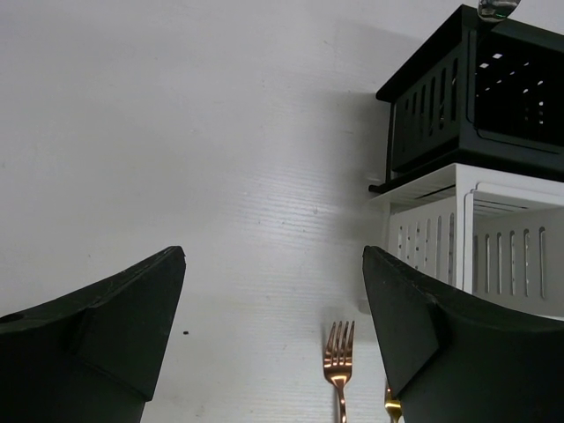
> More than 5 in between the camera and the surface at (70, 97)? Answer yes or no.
yes
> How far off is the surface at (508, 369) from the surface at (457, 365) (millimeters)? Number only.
15
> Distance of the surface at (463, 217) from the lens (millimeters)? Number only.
211
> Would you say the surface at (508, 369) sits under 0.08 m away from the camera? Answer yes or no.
yes
